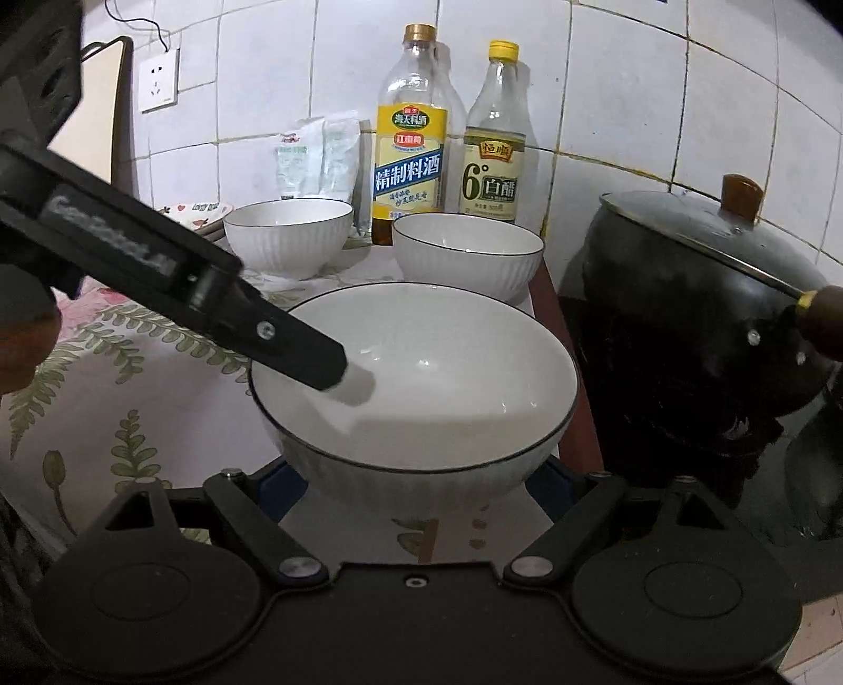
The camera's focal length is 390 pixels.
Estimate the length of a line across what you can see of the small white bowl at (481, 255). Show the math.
Actual size ~ 10.6 cm
Opposite edges: (392, 237), (537, 269)
Size in pixels = sqrt((537 - 392)**2 + (269 - 237)**2) = 148 px
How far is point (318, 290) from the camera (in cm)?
32.2
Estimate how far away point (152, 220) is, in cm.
7.0
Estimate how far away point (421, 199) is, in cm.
39.4
